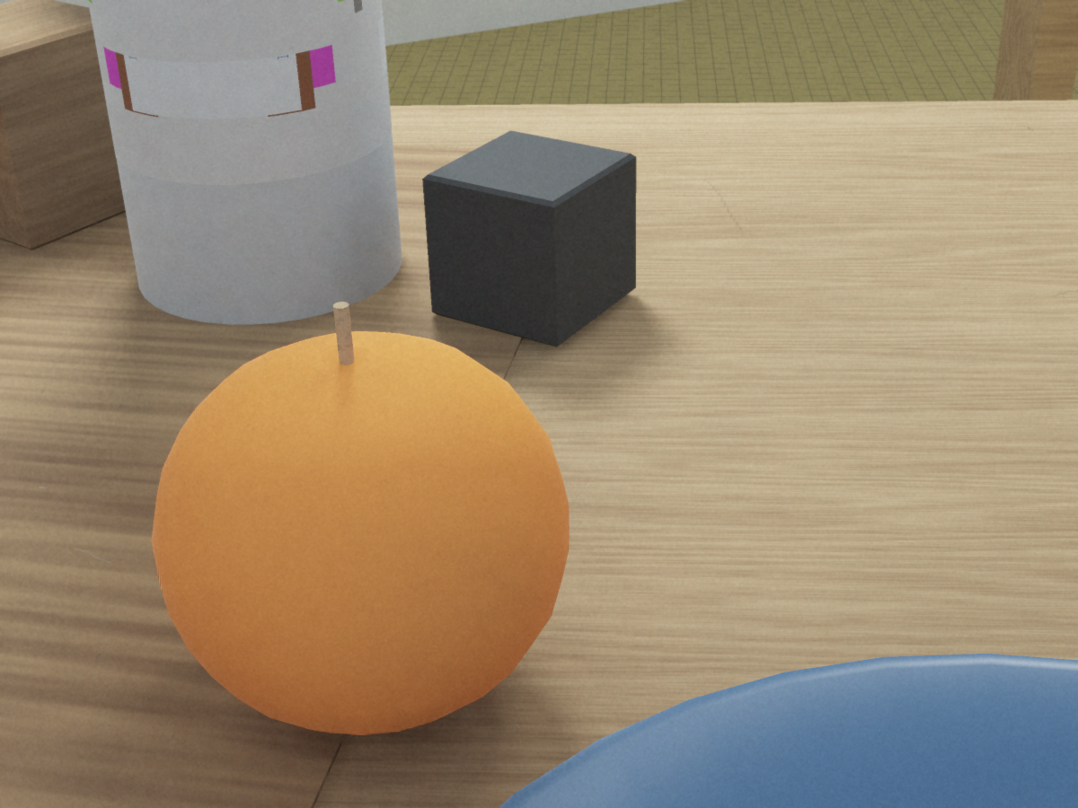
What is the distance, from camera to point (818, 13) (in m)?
3.26

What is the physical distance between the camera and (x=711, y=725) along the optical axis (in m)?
0.24

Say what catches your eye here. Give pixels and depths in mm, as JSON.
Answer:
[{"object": "block", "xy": [531, 235], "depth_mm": 377}]

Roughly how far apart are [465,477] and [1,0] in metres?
2.85

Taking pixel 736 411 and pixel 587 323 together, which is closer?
pixel 736 411

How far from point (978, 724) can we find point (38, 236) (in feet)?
1.06

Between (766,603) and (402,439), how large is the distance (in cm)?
9.6

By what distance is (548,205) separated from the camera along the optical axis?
370mm

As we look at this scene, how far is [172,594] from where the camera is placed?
0.24 meters

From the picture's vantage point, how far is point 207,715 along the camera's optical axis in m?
0.27

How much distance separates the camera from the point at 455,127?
0.54m

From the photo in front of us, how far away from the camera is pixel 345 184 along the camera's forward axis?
0.40 m

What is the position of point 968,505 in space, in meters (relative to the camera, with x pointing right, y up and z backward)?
(0.092, -0.022, -0.322)

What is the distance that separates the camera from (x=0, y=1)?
9.182ft

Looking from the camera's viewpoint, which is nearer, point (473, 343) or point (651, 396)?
point (651, 396)

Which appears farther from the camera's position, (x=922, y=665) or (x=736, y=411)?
(x=736, y=411)

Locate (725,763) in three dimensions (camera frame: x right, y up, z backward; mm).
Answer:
(29, -55, -233)

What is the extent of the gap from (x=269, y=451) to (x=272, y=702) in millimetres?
41
